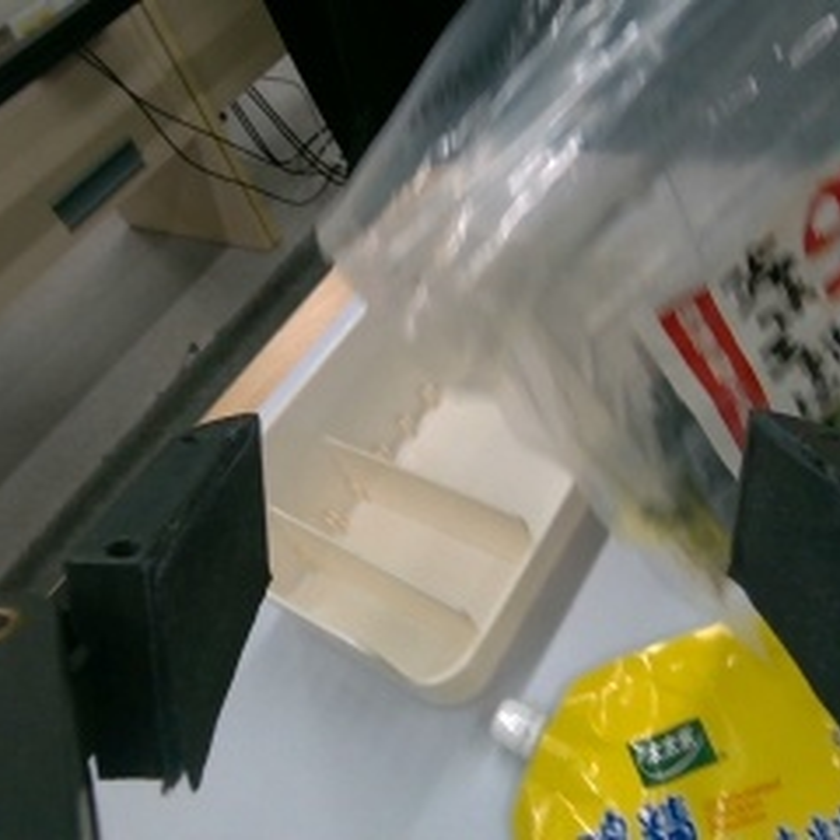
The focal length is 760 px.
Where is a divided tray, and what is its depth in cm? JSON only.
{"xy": [418, 540], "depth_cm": 41.6}
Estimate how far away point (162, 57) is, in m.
1.474
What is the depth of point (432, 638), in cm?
37.0
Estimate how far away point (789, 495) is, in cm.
9.0
